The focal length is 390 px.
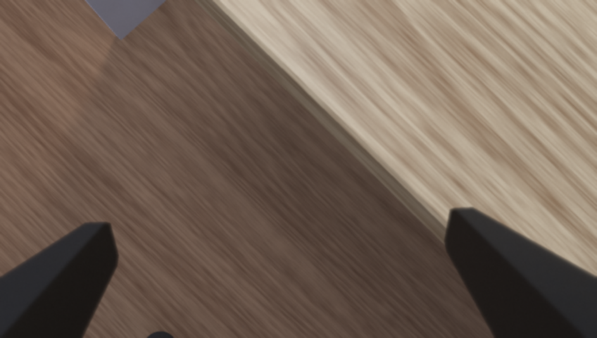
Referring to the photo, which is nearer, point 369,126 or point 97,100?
point 369,126

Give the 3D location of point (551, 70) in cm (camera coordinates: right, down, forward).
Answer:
(13.2, -5.1, 20.2)

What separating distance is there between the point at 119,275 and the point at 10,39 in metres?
0.700

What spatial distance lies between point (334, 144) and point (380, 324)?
505mm

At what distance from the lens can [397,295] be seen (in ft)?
3.452

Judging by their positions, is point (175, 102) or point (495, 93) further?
point (175, 102)

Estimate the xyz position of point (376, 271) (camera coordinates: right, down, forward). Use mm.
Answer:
(212, 280, 1054)

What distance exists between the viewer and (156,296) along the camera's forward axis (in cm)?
100.4

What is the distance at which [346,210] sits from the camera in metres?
1.065

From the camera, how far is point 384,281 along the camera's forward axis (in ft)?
3.456

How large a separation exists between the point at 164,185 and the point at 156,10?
490mm

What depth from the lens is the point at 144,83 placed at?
3.469ft

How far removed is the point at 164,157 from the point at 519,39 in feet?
3.171

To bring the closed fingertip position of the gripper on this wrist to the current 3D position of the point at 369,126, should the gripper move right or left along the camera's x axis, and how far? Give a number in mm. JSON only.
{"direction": "right", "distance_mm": 38}

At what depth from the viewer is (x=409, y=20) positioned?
0.651 feet

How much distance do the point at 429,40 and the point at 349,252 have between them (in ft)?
2.978

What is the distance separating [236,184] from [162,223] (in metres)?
0.219

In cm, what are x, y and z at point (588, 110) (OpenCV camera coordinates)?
(15.1, -3.1, 20.1)

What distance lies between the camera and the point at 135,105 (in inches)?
41.32

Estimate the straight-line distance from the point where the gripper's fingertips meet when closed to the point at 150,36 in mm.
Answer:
1131

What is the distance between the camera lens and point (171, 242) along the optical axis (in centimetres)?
102.1

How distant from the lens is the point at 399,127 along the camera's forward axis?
7.57 inches

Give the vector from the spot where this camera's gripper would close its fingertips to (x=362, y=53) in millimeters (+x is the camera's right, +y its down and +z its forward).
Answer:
(36, -73, 106)

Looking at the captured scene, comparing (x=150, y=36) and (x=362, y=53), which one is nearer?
(x=362, y=53)
